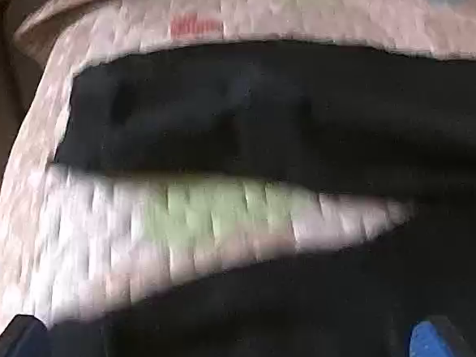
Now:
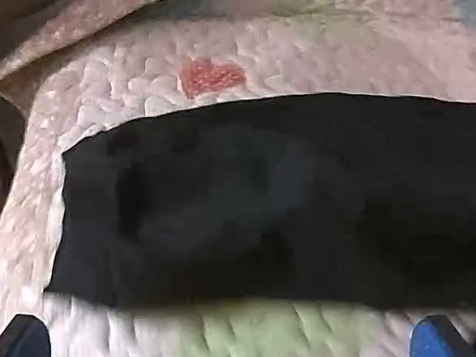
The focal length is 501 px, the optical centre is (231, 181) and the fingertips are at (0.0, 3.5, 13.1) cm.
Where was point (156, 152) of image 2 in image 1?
[144, 73]
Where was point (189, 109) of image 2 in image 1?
[174, 47]
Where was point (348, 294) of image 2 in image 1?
[289, 179]
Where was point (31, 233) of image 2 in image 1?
[42, 134]
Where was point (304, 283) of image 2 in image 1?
[253, 168]
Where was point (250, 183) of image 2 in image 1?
[215, 94]
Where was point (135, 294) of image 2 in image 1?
[117, 165]
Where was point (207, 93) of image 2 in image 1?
[189, 36]
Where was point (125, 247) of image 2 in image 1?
[113, 133]
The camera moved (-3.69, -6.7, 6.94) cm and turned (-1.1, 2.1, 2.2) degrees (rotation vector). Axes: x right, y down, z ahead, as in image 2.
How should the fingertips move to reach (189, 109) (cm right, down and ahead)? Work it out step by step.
In image 1: (174, 47)
Lens distortion: too large to triangulate
Estimated depth ≈ 30.8 cm
Right of the camera = (x - centre x) × depth / focal length = (189 - 231) × 30.8 / 501 = -2.6 cm
Down from the camera = (y - centre y) × depth / focal length = (109 - 181) × 30.8 / 501 = -4.4 cm
Offset = (right, down, depth) - fingertips = (-2.6, -4.4, 30.8) - (0.0, 3.5, 13.1) = (-2.6, -7.9, 17.7) cm
Between the fingers? no
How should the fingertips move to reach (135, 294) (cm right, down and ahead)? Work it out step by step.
In image 1: (117, 165)
Lens distortion: small
Without the rotation = (117, 165) rotated by (1.1, -2.1, -2.2) degrees = (97, 160)
Disparity in y = 160 - 294 = -134 px
Pixels from centre = 160 - 181 = -21 px
Depth = (focal length × move down - pixels from centre × move ahead) / disparity = (501 × (-6.7) - (-21) × 6.94) / (-134) = (-3356.7 - (-145.74)) / (-134) = -3210.96 / (-134) = 24.0 cm
Right of the camera ≈ -4.7 cm
Down from the camera ≈ 5.6 cm
Offset = (right, down, depth) - fingertips = (-4.7, 5.6, 24.0) - (0.0, 3.5, 13.1) = (-4.7, 2.1, 10.9) cm
Between the fingers? no
